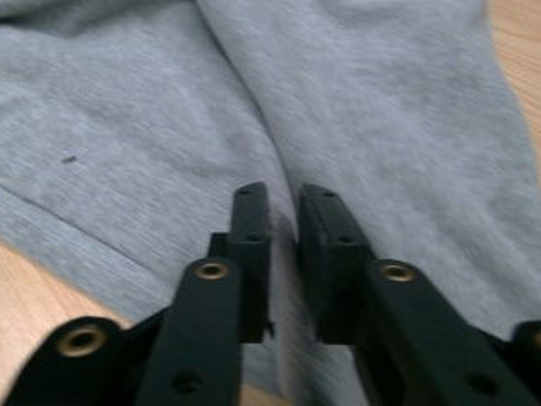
Question: In this image, which is closer: the spot at pixel <398, 148> or the spot at pixel <381, 345>?
Answer: The spot at pixel <381, 345>.

Question: In this image, which is closer: the spot at pixel <198, 325> or the spot at pixel <438, 142>?
Answer: The spot at pixel <198, 325>.

Question: In this image, which is closer: the spot at pixel <470, 301> or the spot at pixel <14, 24>?
Answer: The spot at pixel <470, 301>.

Question: what depth is the spot at pixel <327, 205> at
(in meters) A rough figure will do.
Answer: ~0.10 m.

Question: Measure the spot at pixel <398, 148> to the spot at pixel <438, 142>, straight line. (in meters) A rough figure will do.
Answer: ~0.02 m.

